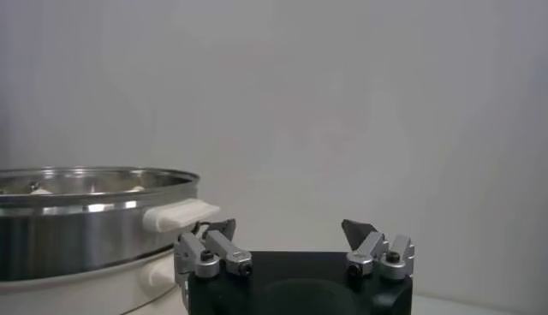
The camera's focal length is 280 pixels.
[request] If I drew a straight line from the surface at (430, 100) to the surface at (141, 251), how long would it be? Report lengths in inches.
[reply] 20.5 in
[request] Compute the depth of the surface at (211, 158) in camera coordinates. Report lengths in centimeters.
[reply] 67.9 cm
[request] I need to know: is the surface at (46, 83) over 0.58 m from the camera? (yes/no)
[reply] Yes
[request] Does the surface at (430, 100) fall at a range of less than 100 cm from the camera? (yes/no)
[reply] Yes
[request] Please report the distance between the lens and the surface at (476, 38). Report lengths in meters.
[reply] 0.484 m
